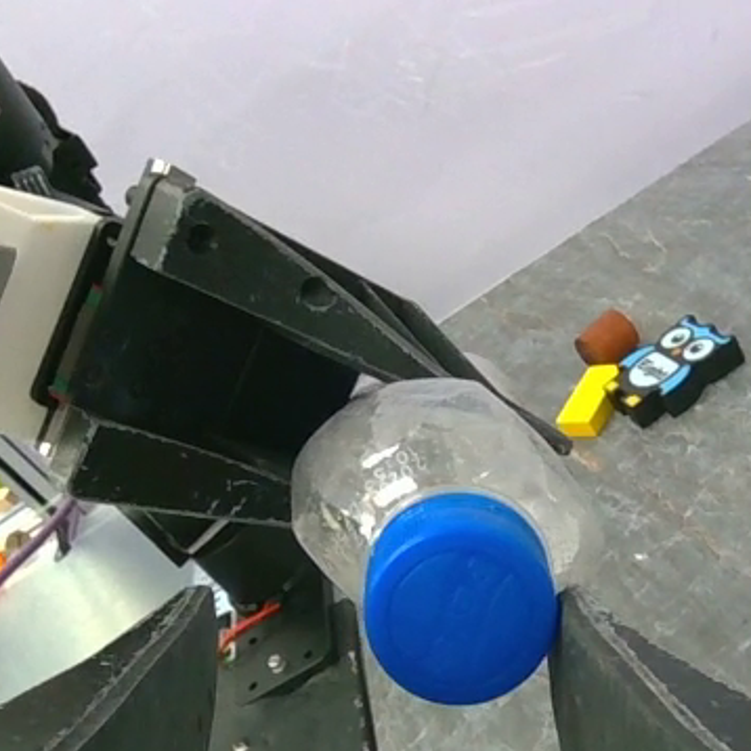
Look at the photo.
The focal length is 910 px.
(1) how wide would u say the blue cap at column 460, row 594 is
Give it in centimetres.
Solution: 2.9 cm
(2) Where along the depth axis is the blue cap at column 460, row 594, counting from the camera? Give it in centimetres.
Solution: 13.7 cm
